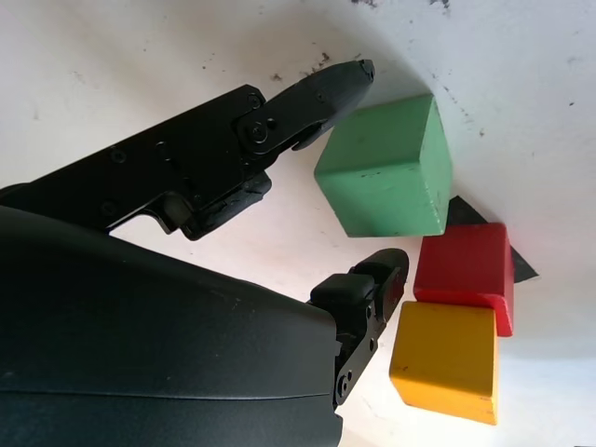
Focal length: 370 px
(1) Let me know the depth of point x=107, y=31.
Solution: 20.6cm.
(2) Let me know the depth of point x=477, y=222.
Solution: 21.4cm.
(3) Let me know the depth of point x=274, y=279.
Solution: 36.2cm.
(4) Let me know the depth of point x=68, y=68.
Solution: 23.9cm.
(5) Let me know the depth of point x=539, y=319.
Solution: 26.6cm.
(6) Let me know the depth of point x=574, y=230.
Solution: 19.5cm.
